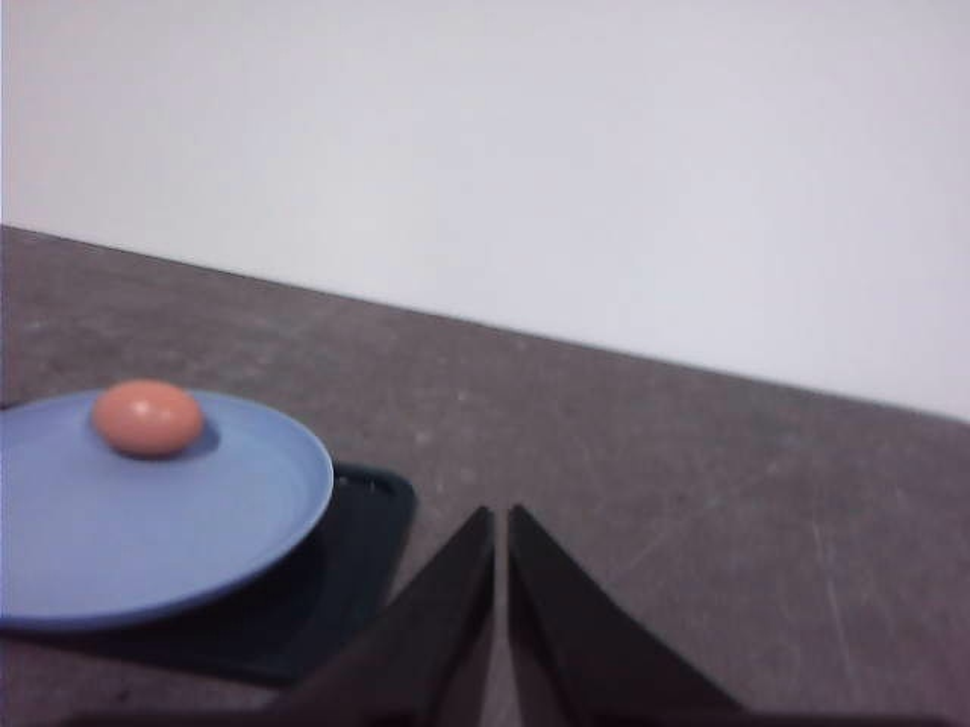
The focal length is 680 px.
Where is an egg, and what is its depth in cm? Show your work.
Location: (146, 417)
Opposite edges: (148, 380), (148, 456)
Size in the image = 456 - 380 = 76 px
Physical size ≈ 4.3 cm
Distance = focal length · physical size / size in the image = 680 · 4.3 / 76 = 38.5 cm
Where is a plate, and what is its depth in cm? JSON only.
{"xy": [115, 538], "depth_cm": 33.8}
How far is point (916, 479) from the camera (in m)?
0.59
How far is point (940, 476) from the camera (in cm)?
60.8
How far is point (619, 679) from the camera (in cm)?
7.0
